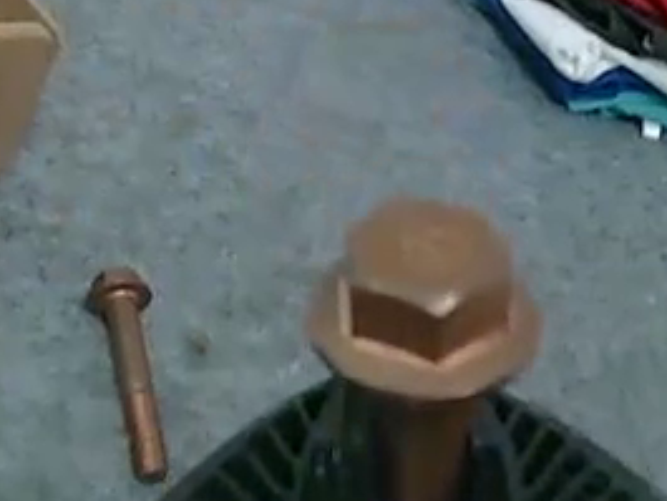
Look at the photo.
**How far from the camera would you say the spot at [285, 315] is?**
~17.0 inches.

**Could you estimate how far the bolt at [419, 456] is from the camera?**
~4.4 inches.

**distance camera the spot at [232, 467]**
~4.3 inches.

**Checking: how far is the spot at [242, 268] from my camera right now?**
~17.3 inches.

